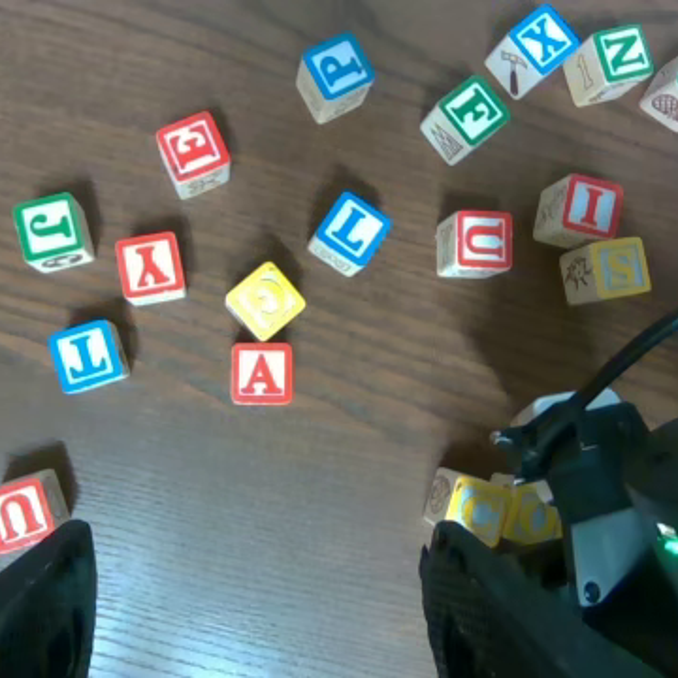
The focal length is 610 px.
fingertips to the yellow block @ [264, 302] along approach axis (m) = 0.215
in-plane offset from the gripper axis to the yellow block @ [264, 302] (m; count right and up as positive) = 0.005, -0.047
